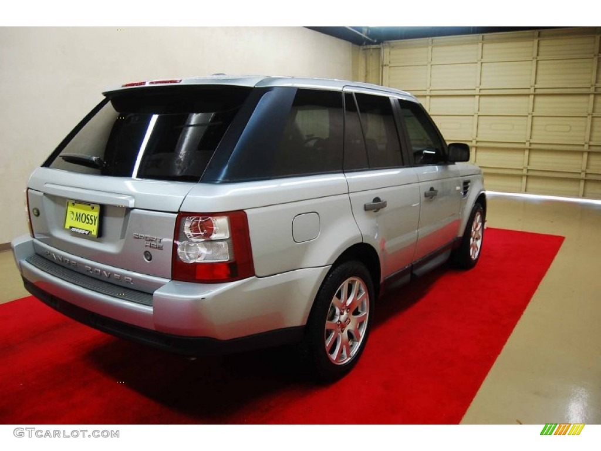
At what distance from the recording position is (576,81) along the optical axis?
853cm

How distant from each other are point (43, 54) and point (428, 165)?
13.7ft

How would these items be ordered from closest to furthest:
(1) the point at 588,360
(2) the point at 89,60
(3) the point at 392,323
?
1. (1) the point at 588,360
2. (3) the point at 392,323
3. (2) the point at 89,60

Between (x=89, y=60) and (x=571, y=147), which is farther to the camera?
(x=571, y=147)

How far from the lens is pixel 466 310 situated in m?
3.21

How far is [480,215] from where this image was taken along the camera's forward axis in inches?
165

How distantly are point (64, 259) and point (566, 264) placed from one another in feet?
14.6

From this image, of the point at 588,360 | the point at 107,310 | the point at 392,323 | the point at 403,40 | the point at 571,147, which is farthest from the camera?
the point at 403,40

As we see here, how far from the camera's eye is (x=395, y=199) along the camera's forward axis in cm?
258

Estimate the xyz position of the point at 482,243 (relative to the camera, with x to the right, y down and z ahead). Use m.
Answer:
(2.09, 0.21, 4.96)

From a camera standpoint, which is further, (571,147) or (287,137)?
(571,147)

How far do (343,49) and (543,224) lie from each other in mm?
6163

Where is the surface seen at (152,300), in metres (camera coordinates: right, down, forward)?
(-0.57, 0.29, 1.66)

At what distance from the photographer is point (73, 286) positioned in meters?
1.89

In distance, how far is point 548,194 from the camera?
9.16 metres

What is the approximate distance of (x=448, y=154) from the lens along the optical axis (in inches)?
132

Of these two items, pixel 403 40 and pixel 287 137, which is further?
pixel 403 40

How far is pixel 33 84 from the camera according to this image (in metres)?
4.57

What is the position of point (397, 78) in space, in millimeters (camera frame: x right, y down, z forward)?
(2363, -3598, 10602)

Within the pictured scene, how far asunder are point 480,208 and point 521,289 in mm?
841

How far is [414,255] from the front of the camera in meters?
2.93

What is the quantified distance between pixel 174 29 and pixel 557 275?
216 inches

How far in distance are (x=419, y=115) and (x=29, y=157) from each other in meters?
4.09
